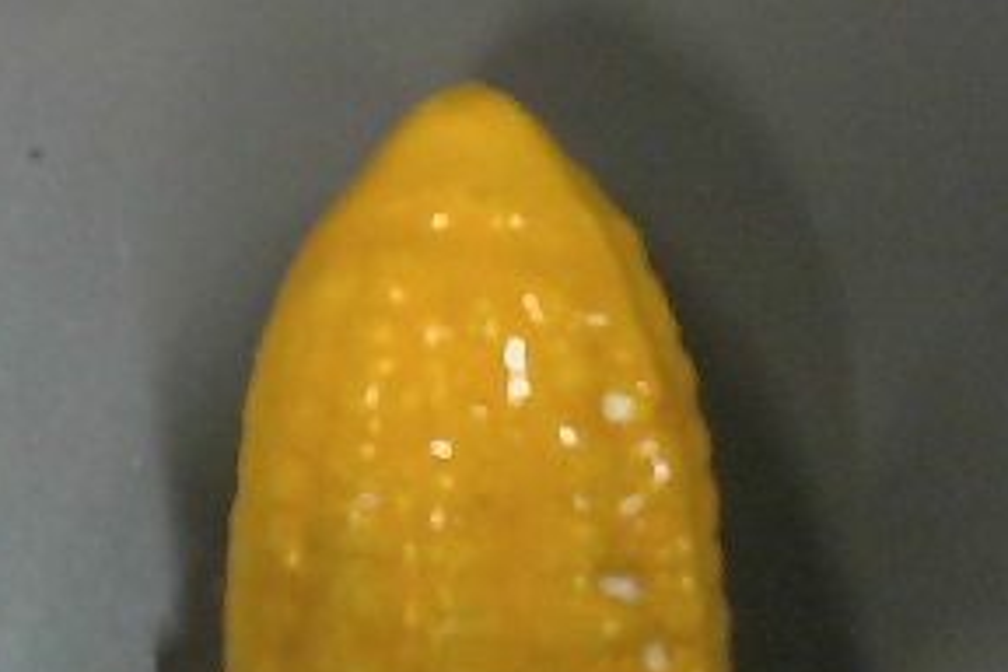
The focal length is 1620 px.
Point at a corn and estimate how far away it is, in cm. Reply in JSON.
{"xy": [474, 544], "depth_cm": 11.4}
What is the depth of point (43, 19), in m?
0.14
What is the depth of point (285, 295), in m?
0.12
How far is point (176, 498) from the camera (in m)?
0.15
